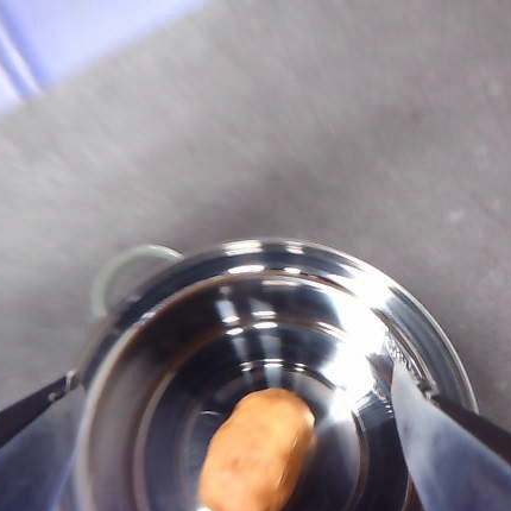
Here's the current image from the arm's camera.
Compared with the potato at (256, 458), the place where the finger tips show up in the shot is higher.
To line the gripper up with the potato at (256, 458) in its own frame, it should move 0.9 cm right and 13.5 cm down.
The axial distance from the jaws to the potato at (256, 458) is 13.9 cm.
